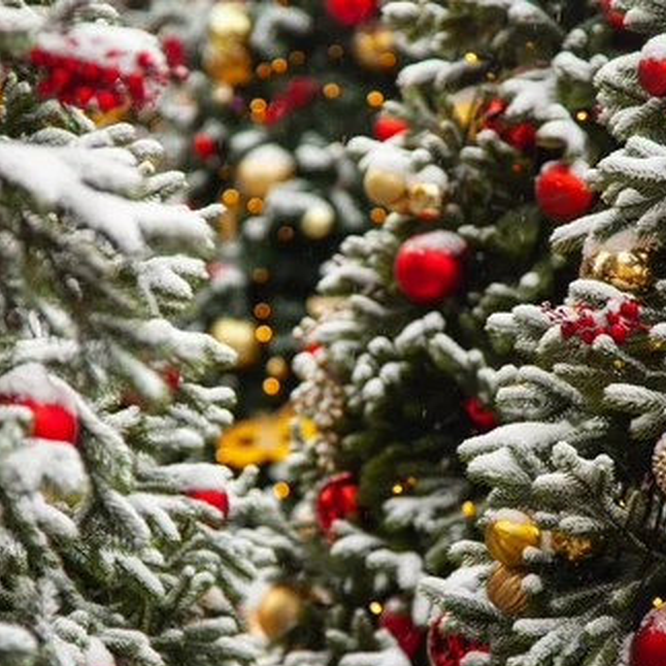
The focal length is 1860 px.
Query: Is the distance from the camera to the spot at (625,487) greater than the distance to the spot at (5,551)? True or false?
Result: true
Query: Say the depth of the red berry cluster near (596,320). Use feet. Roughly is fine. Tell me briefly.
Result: It's about 7 feet away.
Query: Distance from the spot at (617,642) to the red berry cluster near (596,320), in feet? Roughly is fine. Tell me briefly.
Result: roughly 1 foot
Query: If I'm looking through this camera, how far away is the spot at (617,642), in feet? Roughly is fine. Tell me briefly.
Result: The depth is 7 feet.
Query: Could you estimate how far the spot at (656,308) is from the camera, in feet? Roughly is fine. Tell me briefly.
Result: Close to 7 feet.
